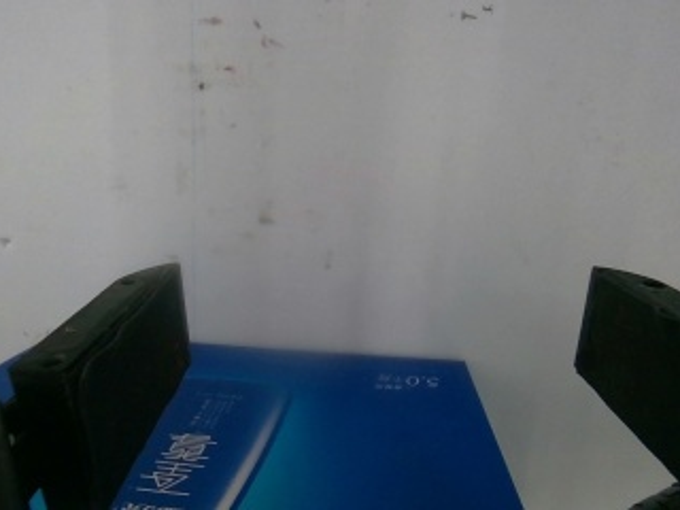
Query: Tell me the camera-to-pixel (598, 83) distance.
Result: 22.6 centimeters.
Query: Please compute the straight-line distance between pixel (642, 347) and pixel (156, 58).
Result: 24.5 centimeters.
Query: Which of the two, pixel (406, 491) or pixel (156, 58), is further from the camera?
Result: Pixel (156, 58).
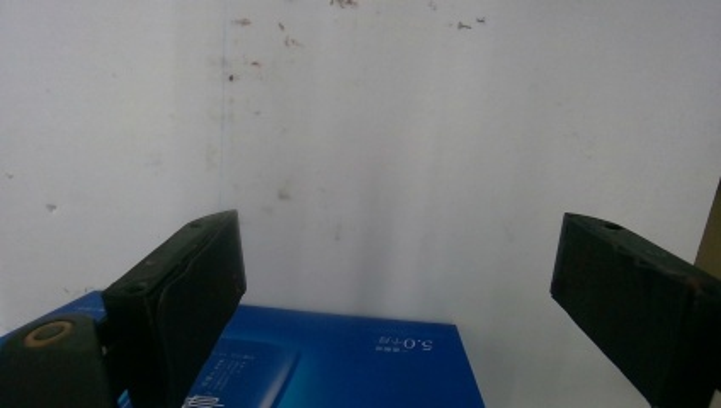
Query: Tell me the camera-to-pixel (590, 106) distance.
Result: 21.0 centimeters.
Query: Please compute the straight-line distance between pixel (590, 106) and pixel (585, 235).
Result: 16.6 centimeters.
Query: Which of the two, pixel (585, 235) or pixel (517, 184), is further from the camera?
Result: Pixel (517, 184).
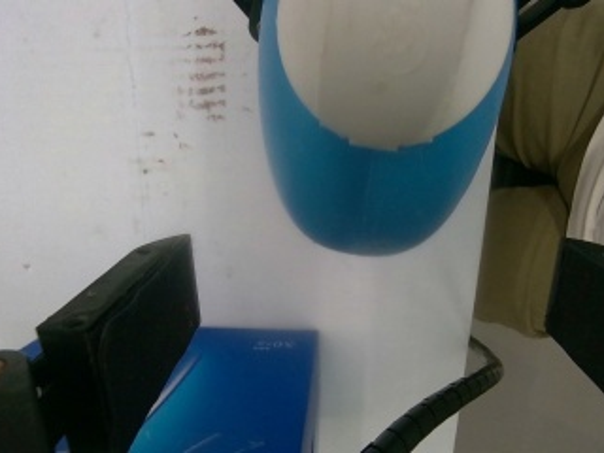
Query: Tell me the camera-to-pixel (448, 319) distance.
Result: 36.5 centimeters.
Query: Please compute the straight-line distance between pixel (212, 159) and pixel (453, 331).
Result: 26.4 centimeters.
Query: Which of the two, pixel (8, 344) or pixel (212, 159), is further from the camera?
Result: Pixel (8, 344).
